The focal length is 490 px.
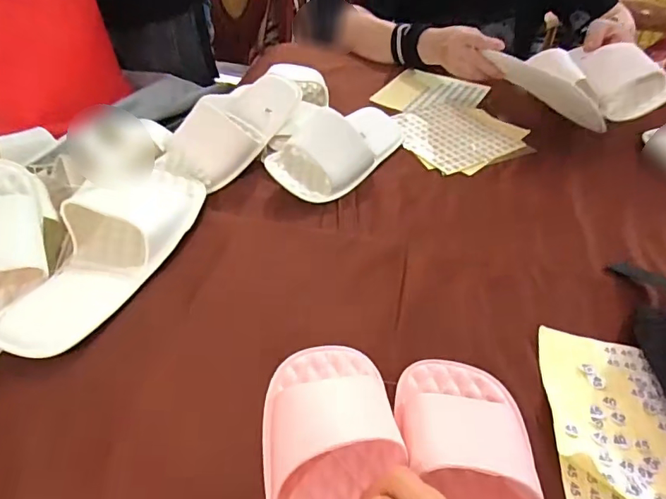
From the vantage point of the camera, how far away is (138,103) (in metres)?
0.930

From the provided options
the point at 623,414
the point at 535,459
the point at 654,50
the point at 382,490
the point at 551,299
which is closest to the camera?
the point at 382,490

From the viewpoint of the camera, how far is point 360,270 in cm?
51.7

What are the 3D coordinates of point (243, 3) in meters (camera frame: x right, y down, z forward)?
(-0.290, -0.801, 1.594)

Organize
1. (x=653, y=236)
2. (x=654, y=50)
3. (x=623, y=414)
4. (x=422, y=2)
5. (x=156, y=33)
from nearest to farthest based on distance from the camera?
(x=623, y=414)
(x=653, y=236)
(x=156, y=33)
(x=422, y=2)
(x=654, y=50)

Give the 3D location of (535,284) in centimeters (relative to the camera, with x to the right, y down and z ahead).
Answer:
(20.7, 3.6, 50.5)

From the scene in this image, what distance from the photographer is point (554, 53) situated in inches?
26.69

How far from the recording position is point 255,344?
17.84 inches

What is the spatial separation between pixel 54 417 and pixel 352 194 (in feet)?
1.287

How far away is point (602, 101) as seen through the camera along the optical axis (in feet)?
2.302

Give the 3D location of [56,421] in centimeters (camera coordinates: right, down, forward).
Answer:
(-21.3, 13.3, 37.8)

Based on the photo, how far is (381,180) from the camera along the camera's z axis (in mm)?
648

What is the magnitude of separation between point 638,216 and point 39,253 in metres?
0.676

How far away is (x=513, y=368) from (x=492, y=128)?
0.444 m

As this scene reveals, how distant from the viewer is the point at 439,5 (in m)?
1.126

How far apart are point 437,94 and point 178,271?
1.818 ft

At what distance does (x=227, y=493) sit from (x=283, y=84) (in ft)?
1.653

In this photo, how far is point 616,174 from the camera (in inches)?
26.25

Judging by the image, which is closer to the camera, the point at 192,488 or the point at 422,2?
the point at 192,488

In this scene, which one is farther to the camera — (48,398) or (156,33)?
(156,33)

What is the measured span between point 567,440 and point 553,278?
18.6 cm

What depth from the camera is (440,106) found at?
804mm

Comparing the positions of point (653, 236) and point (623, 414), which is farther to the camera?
point (653, 236)
